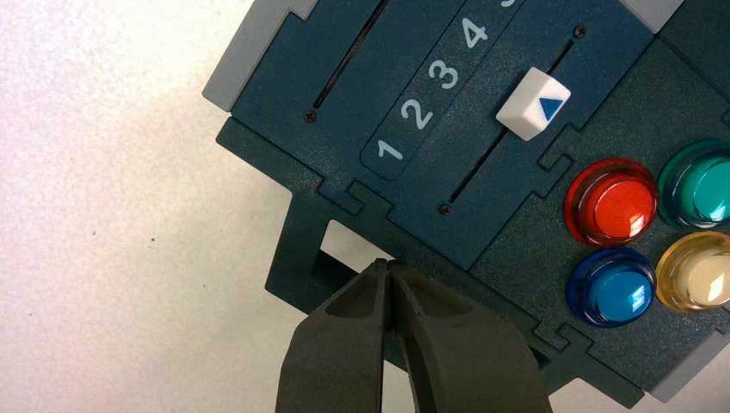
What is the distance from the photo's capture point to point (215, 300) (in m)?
0.17

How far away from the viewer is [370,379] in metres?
0.07

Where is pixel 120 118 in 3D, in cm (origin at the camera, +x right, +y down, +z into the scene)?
(-9.3, -3.5, 14.2)

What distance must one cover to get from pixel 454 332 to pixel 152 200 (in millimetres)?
130

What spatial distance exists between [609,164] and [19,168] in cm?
21.5

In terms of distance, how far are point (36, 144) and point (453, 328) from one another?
0.540 feet

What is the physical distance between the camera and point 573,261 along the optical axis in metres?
0.13

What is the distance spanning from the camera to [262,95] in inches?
4.33

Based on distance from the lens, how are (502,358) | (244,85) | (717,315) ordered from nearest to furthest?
(502,358)
(244,85)
(717,315)

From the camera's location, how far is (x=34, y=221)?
148mm

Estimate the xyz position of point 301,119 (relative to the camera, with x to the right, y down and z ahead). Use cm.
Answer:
(-1.9, -2.7, 11.2)

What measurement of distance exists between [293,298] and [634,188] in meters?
0.12

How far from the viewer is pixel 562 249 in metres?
0.13

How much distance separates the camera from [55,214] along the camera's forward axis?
0.15m

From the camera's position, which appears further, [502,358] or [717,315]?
[717,315]

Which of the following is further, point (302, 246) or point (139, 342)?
point (139, 342)

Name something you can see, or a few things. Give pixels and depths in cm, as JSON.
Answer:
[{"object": "white slider cap", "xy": [534, 103], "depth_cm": 10.3}]

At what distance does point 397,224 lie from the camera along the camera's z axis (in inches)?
4.88
